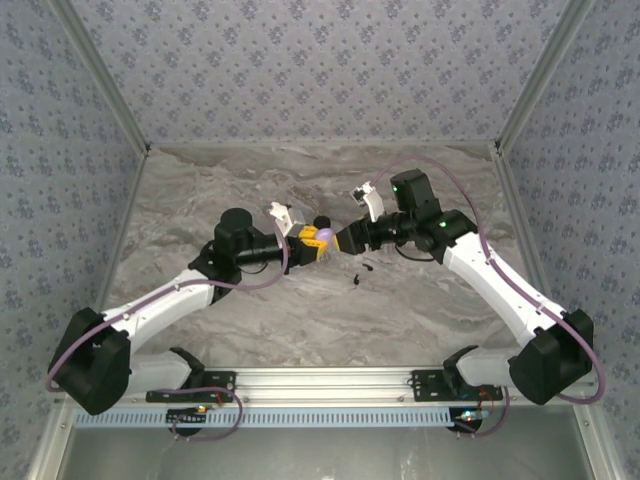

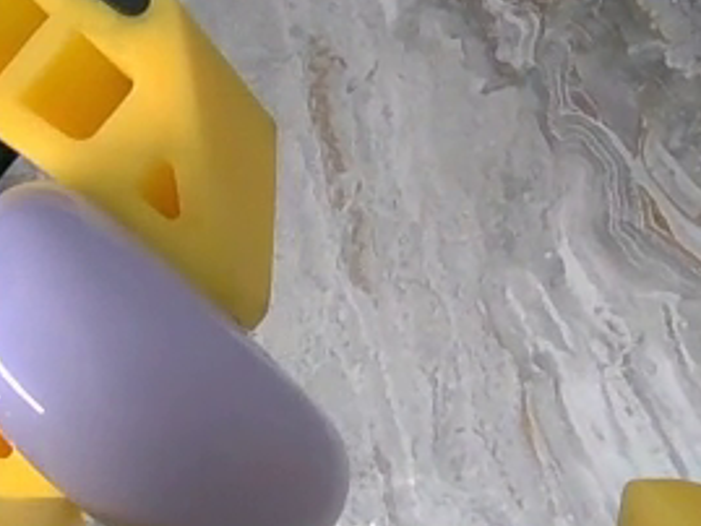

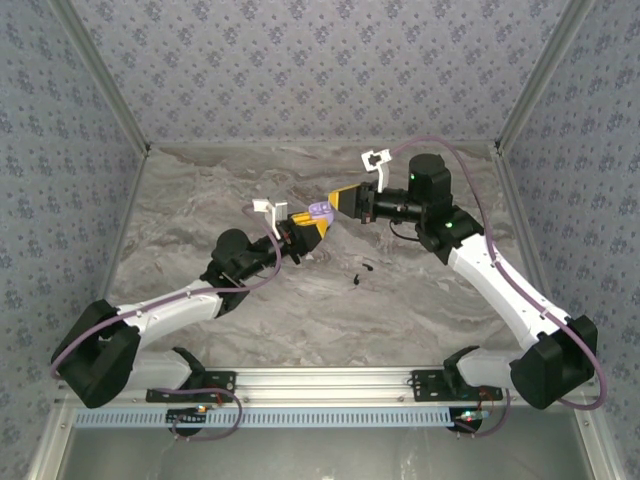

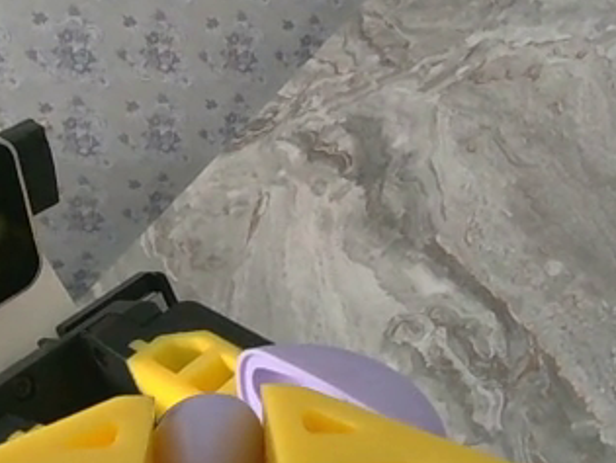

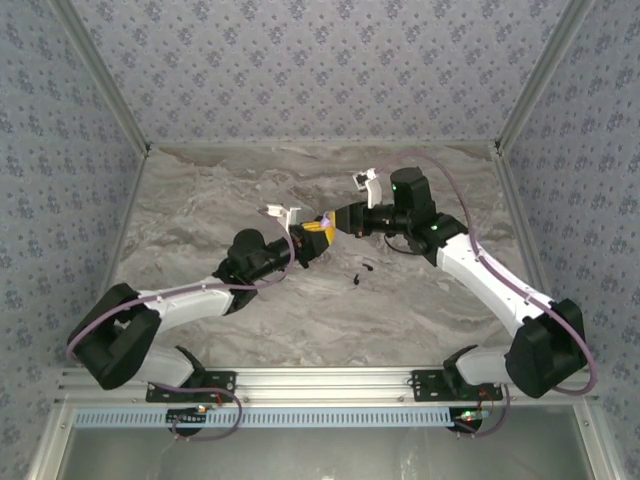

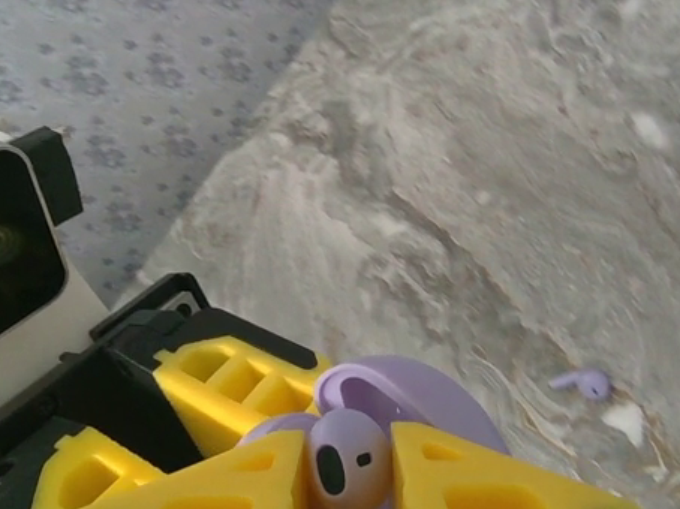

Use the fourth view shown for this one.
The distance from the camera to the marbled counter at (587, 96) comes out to fifty-four centimetres.
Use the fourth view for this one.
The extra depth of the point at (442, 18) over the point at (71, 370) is forty-eight centimetres.
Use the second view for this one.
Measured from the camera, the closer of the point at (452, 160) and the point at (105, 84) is the point at (105, 84).
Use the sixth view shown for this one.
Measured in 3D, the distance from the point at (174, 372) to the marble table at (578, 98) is thirty-six centimetres.
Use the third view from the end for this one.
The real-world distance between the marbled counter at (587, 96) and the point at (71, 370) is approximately forty-four centimetres.
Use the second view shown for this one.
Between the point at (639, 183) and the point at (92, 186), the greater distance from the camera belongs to the point at (639, 183).
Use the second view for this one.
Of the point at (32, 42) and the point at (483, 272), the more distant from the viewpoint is the point at (483, 272).
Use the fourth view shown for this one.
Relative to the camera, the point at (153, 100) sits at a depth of seventy-five centimetres.
